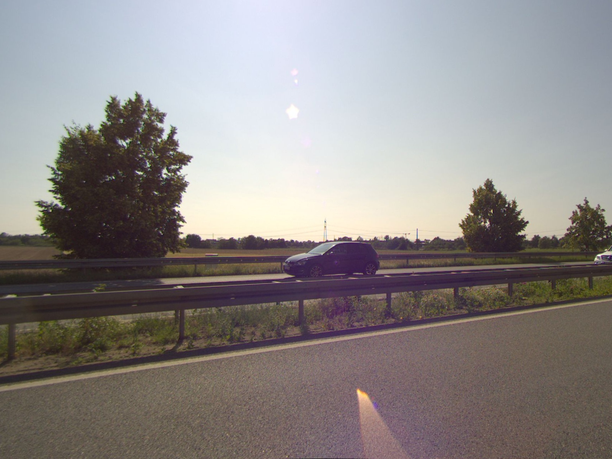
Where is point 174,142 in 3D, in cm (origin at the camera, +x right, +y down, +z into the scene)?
(-680, -438, 2018)

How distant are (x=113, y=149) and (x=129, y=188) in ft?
6.47

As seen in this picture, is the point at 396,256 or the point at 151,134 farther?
the point at 151,134

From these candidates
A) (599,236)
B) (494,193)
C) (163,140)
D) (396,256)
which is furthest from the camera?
(599,236)

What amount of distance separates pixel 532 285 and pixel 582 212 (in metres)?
36.9

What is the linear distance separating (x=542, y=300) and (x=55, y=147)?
19.5 m

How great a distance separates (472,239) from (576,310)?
26373mm

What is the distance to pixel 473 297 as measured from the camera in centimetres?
862

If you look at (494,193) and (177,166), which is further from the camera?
(494,193)

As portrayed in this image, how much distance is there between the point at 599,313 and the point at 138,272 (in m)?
14.6

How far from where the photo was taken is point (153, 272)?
602 inches

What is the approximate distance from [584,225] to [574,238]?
215cm

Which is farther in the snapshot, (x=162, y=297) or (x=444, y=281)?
(x=444, y=281)

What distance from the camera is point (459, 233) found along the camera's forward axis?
32.3 metres

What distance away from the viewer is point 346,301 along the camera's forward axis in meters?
7.67

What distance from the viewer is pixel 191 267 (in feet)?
52.9

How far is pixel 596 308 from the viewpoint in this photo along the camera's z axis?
7606mm

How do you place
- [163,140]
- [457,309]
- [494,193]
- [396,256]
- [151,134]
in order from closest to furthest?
[457,309]
[396,256]
[163,140]
[151,134]
[494,193]

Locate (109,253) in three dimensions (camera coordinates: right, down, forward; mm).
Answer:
(-8375, 980, 16774)

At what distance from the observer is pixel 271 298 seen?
20.0ft

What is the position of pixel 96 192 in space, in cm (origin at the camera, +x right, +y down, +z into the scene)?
(-898, -154, 1688)

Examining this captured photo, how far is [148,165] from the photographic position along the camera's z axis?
1713 cm

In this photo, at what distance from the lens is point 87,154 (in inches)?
716
